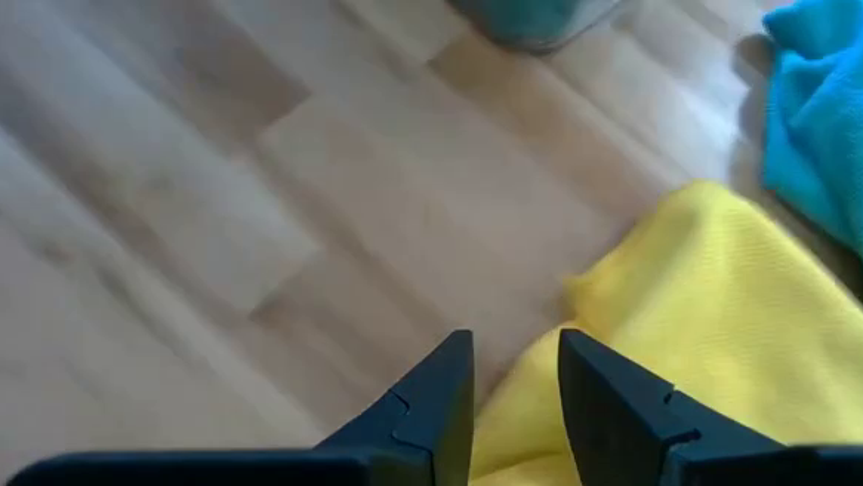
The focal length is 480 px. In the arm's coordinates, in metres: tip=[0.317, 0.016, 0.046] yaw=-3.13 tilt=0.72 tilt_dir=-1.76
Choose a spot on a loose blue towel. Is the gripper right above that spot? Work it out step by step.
Loose blue towel: pixel (860, 134)
Going straight down, the gripper lands at: (475, 382)
Gap right in the picture: about 0.161 m
Gap up in the picture: about 0.101 m
Picture right, in the arm's axes = (cos(yaw), sin(yaw)) = (cos(-3.13), sin(-3.13)) = (-1.000, -0.012)
Picture up, in the arm's axes = (-sin(yaw), cos(yaw)) = (0.012, -1.000)
Move = gap right * picture right + gap up * picture up = 0.161 * (-1.000, -0.012) + 0.101 * (0.012, -1.000) = (-0.160, -0.103) m
Goal = tip + move = (0.317, 0.016) + (-0.160, -0.103) = (0.157, -0.087) m
Distance to move = sqrt((-0.160)^2 + (-0.103)^2) = 0.190 m
Lined up (within 0.02 m)? 0.190 >= 0.02, so no
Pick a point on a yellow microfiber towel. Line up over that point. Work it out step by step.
Yellow microfiber towel: pixel (703, 341)
Going straight down, the gripper lands at: (475, 382)
Gap right in the picture: about 0.075 m
Gap up in the picture: about 0.012 m
Picture right, in the arm's axes = (cos(yaw), sin(yaw)) = (cos(-3.13), sin(-3.13)) = (-1.000, -0.012)
Picture up, in the arm's axes = (-sin(yaw), cos(yaw)) = (0.012, -1.000)
Move = gap right * picture right + gap up * picture up = 0.075 * (-1.000, -0.012) + 0.012 * (0.012, -1.000) = (-0.075, -0.013) m
Goal = tip + move = (0.317, 0.016) + (-0.075, -0.013) = (0.242, 0.003) m
Distance to move = sqrt((-0.075)^2 + (-0.013)^2) = 0.076 m
Lined up before moving (within 0.02 m)? 0.076 >= 0.02, so no
